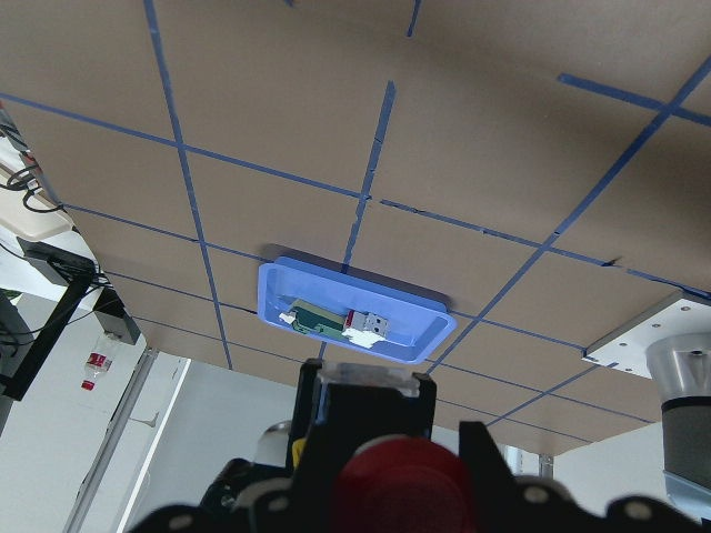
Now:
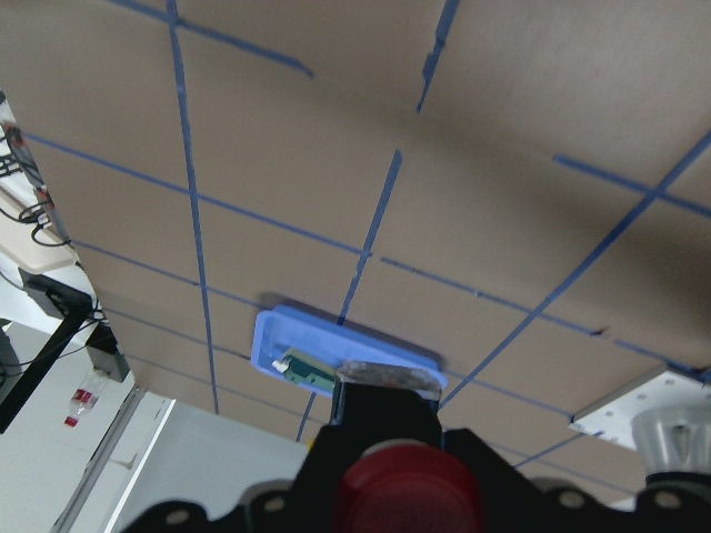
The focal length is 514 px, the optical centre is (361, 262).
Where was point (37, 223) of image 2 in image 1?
[27, 189]
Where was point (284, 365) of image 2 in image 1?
[292, 317]
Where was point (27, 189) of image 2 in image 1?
[12, 154]
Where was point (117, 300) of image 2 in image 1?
[117, 262]
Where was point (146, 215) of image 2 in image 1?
[133, 172]
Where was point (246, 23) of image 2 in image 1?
out of view
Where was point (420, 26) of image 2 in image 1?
out of view
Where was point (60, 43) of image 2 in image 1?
out of view
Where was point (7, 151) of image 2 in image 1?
out of view
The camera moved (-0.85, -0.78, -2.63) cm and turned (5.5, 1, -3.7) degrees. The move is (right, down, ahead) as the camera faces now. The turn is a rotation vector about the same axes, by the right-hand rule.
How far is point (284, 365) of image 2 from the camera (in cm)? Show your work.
In image 1: (292, 317)
Lens distortion: small
Without the rotation = (292, 317) rotated by (-5.5, -1, 3.7) degrees = (277, 363)
Parallax in x = 277 − 284 = -7 px, too small to triangulate
Estimated depth ≈ 85.9 cm
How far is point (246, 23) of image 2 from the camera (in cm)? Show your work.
In image 1: out of view, so can't triangulate
Estimated depth ≈ 44.3 cm
